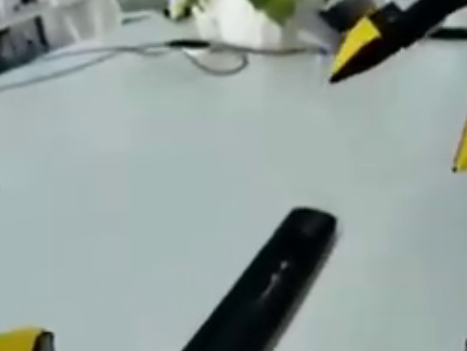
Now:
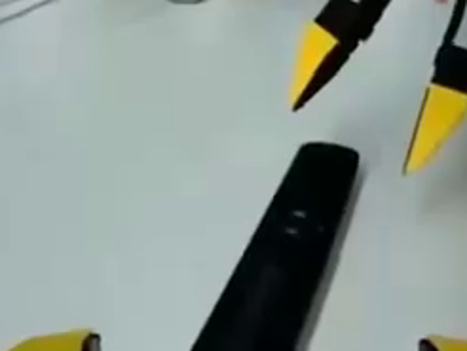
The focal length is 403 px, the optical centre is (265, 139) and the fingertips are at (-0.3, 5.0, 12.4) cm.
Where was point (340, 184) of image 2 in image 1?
[319, 241]
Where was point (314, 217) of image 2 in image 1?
[291, 264]
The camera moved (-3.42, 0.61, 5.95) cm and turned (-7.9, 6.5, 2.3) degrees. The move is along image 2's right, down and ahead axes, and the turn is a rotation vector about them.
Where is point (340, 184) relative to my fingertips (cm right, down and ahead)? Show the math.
Match in image 1: (319, 241)
Lens distortion: small
Without the rotation = (319, 241) rotated by (7.9, -6.5, -2.3) degrees = (275, 182)
Disparity in x = 275 - 340 = -65 px
Pixels from centre = 275 - 265 = 10 px
Depth = (focal length * move right - pixels from centre * move ahead) / disparity = (403 * (-3.42) - 10 * 5.95) / (-65) = (-1378.26 - 59.5) / (-65) = -1437.76 / (-65) = 22.1 cm
Right of the camera = (x - centre x) * depth / focal length = (340 - 265) * 22.1 / 403 = 4.1 cm
Down from the camera = (y - centre y) * depth / focal length = (184 - 139) * 22.1 / 403 = 2.5 cm
Offset = (right, down, depth) - fingertips = (4.1, 2.5, 22.1) - (-0.3, 5.0, 12.4) = (4.4, -2.5, 9.7) cm
If I closed now, would that point be between the fingertips? no
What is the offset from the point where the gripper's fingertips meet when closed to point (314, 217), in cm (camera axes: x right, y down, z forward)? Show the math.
Match in image 1: (291, 264)
Lens distortion: small
Without the rotation = (291, 264) rotated by (7.9, -6.5, -2.3) degrees = (249, 205)
Disparity in x = 249 - 314 = -65 px
Pixels from centre = 249 - 265 = -16 px
Depth = (focal length * move right - pixels from centre * move ahead) / disparity = (403 * (-3.42) - (-16) * 5.95) / (-65) = (-1378.26 - (-95.2)) / (-65) = -1283.06 / (-65) = 19.7 cm
Right of the camera = (x - centre x) * depth / focal length = (314 - 265) * 19.7 / 403 = 2.4 cm
Down from the camera = (y - centre y) * depth / focal length = (217 - 139) * 19.7 / 403 = 3.8 cm
Offset = (right, down, depth) - fingertips = (2.4, 3.8, 19.7) - (-0.3, 5.0, 12.4) = (2.7, -1.2, 7.3) cm
If I closed now, would that point be between the fingertips? no
